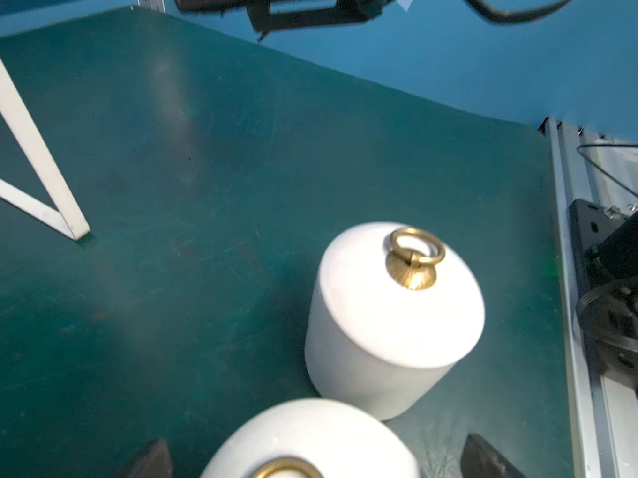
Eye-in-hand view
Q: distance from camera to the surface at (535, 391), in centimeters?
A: It's 19.8cm away.
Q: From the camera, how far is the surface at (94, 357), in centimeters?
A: Around 17.3cm.
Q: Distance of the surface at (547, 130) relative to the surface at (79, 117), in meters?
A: Somewhere around 0.577m.
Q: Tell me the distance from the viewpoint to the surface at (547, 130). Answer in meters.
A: Roughly 0.459m from the viewpoint.
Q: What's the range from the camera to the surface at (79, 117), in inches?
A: Maybe 12.4in.
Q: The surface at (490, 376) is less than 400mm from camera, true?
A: Yes
